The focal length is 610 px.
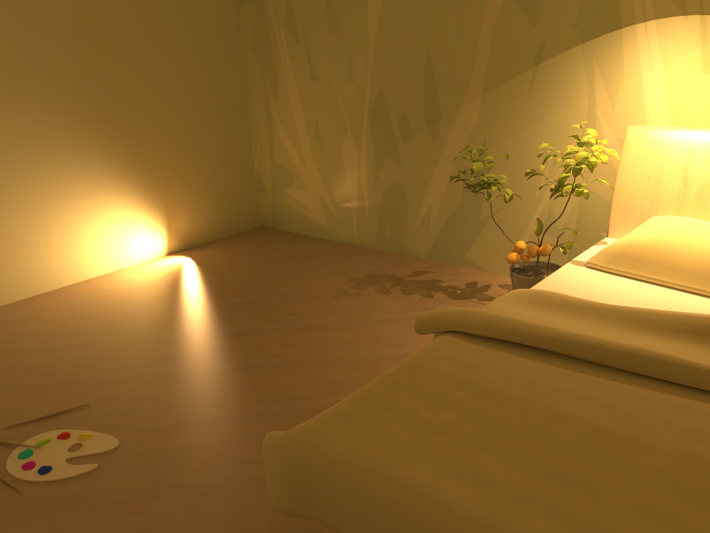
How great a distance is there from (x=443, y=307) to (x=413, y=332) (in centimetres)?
35

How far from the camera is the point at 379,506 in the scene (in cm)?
128

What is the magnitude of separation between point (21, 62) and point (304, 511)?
10.4ft

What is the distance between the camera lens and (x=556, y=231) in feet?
11.0

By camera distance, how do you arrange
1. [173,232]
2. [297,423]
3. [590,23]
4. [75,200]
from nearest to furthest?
[297,423], [590,23], [75,200], [173,232]

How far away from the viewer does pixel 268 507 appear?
6.10 ft

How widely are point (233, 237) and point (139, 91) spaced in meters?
1.25

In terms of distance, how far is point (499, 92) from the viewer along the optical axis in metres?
3.34

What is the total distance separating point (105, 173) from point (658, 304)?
10.8 feet

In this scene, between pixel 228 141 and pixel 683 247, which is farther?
pixel 228 141

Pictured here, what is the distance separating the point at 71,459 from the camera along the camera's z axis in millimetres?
2140

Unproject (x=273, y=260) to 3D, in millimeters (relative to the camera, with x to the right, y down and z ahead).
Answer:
(-548, -40, 4140)

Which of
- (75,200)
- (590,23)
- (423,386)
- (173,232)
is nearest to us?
(423,386)

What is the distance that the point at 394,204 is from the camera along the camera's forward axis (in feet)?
13.2

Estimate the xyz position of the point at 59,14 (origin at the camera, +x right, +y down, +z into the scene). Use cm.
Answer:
(-171, -146, 356)

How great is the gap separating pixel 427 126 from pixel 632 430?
102 inches

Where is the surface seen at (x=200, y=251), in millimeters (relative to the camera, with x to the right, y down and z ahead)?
(-1116, -107, 4426)

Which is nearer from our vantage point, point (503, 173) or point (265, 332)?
point (265, 332)

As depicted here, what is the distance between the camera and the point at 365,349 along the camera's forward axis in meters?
2.82

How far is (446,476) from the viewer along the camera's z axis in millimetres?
1306

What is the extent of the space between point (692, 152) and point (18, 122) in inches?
138

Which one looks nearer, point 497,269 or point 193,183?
point 497,269

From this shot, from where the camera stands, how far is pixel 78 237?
388 cm
